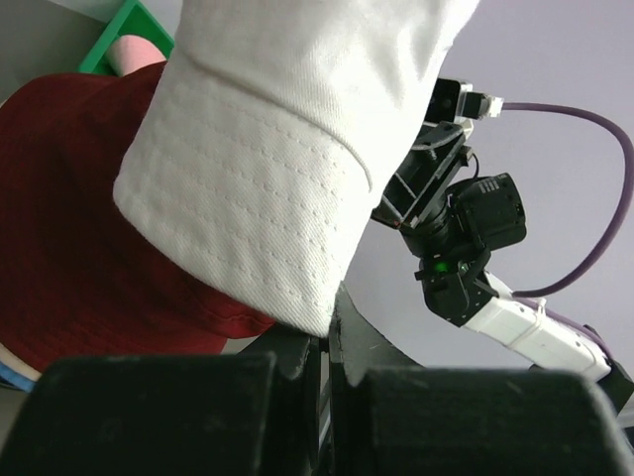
- the spot at pixel x=99, y=226 compared to the spot at pixel x=589, y=136, nearer: the spot at pixel x=99, y=226
- the spot at pixel x=474, y=391 compared to the spot at pixel x=466, y=219, nearer: the spot at pixel x=474, y=391
- the spot at pixel x=466, y=272 compared to the spot at pixel x=581, y=30, nearer: the spot at pixel x=466, y=272
